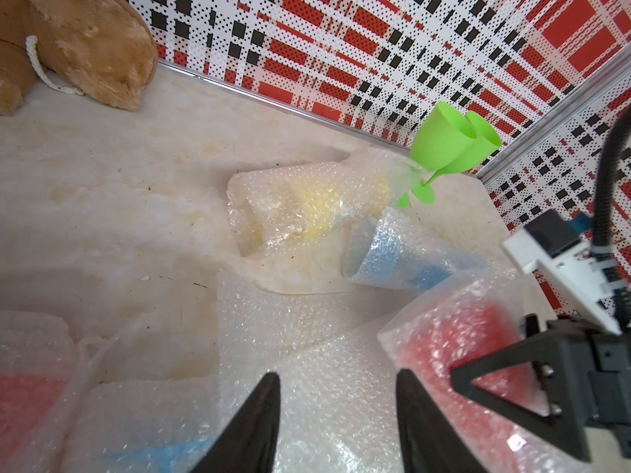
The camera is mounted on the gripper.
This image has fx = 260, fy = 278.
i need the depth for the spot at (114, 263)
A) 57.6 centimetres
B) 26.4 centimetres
B)
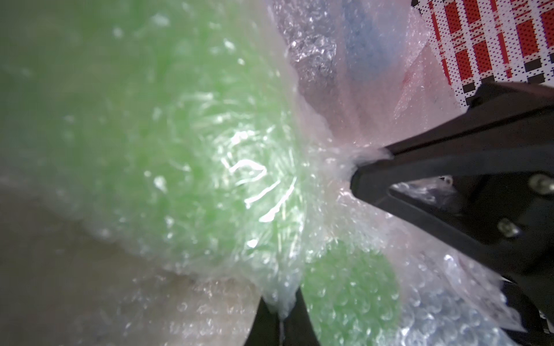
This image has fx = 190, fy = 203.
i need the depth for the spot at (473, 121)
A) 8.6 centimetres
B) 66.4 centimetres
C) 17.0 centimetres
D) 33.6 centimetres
A)
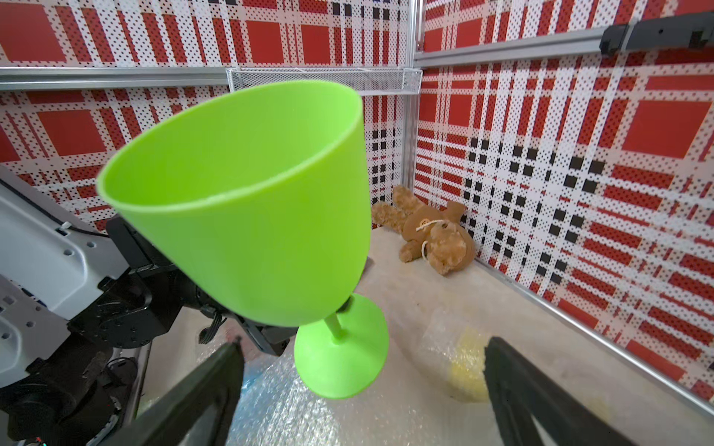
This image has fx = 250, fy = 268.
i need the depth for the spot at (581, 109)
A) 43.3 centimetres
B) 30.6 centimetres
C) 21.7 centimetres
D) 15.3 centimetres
A)
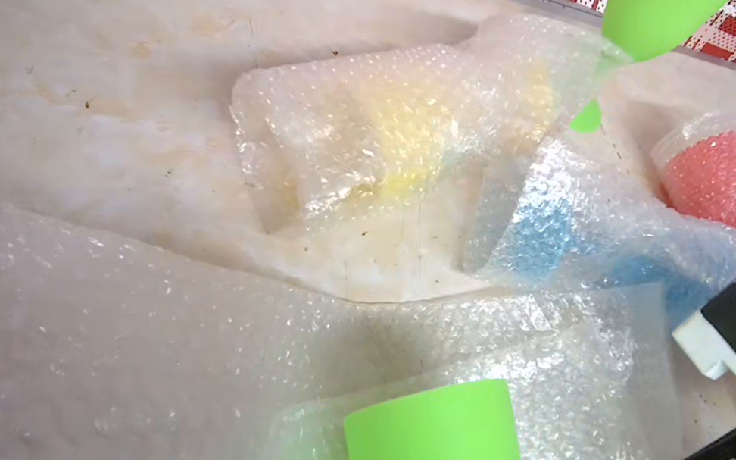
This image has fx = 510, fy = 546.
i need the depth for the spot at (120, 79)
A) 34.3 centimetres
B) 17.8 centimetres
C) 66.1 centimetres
A)
